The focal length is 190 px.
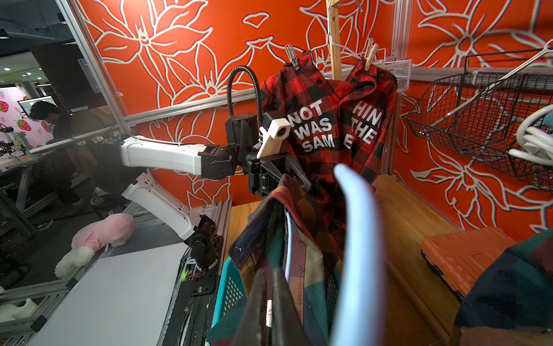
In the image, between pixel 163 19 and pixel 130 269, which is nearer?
pixel 163 19

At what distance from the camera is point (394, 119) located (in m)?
0.785

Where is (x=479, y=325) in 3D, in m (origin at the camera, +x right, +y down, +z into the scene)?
(0.306, 0.214, 0.283)

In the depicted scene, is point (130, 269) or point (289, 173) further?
point (130, 269)

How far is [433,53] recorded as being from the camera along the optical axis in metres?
0.582

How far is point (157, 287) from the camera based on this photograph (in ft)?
1.917

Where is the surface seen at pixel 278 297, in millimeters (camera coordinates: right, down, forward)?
(3, 46, 75)

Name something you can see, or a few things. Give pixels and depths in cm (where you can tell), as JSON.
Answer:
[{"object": "cream clothespin", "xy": [369, 55], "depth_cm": 48.6}, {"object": "pale hanger", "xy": [359, 240]}, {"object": "grey clothespin", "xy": [291, 56], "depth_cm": 47.1}, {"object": "red check shirt", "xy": [329, 114], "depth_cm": 50.8}]

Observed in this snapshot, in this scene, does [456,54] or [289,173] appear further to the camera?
[456,54]

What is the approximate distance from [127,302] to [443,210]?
3.358 ft

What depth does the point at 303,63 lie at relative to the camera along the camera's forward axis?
0.480 metres

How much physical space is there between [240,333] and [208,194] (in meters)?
0.883

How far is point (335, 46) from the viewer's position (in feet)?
1.615

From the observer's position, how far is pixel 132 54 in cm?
65.1

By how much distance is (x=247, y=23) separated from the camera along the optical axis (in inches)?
25.17

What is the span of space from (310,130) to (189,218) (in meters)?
0.415

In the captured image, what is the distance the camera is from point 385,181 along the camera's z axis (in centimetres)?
82.4

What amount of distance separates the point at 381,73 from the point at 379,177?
481 millimetres
